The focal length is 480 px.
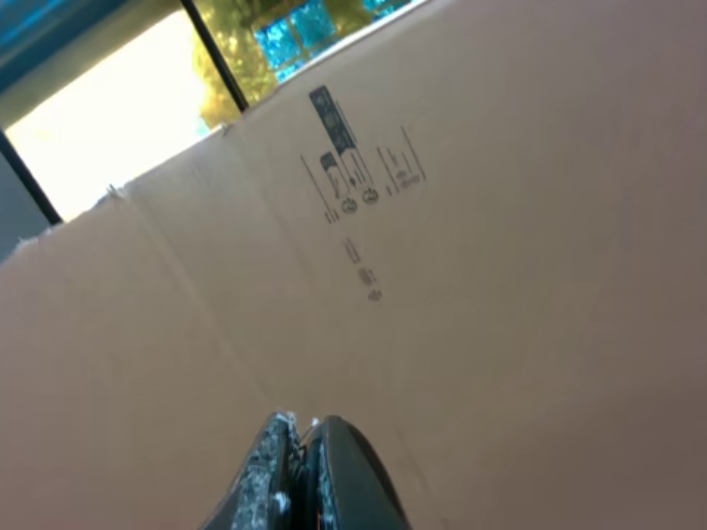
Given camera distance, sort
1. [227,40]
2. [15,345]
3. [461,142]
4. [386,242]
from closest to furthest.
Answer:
1. [461,142]
2. [386,242]
3. [15,345]
4. [227,40]

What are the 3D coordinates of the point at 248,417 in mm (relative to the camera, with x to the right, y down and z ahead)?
(-133, 192, 594)

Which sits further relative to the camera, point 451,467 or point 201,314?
point 451,467

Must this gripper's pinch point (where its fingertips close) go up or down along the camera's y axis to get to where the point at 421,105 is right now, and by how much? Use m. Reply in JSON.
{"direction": "up", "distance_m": 0.186}

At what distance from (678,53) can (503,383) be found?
0.353 m

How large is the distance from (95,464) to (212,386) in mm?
236

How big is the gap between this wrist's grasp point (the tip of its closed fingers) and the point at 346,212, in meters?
0.415

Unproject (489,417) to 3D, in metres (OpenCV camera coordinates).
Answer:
(0.156, 0.176, 0.565)

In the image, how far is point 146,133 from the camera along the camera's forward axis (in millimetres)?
2625

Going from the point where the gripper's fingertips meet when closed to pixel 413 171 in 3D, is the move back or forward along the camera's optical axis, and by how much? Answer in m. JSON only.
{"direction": "forward", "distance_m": 0.384}

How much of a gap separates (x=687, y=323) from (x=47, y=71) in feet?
10.211

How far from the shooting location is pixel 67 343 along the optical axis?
1.913 ft

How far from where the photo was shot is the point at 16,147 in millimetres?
2659

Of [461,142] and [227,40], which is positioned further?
[227,40]

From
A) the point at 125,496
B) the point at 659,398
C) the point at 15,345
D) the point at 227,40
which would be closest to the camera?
the point at 659,398

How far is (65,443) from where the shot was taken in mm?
636

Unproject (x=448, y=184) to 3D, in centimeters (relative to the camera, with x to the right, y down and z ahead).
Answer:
(9.3, -7.9, 47.9)

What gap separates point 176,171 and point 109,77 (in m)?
2.525

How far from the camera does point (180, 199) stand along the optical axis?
1.673ft

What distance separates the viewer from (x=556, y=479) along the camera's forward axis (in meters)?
0.586

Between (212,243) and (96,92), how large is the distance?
8.512ft

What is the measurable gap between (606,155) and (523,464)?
1.191 feet

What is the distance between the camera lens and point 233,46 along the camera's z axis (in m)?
2.453

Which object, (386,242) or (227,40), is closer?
(386,242)

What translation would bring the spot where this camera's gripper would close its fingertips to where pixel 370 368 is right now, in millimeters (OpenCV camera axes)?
(26, 86, 463)

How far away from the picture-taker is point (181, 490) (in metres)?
0.643

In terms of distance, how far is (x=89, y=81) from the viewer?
2.548 meters
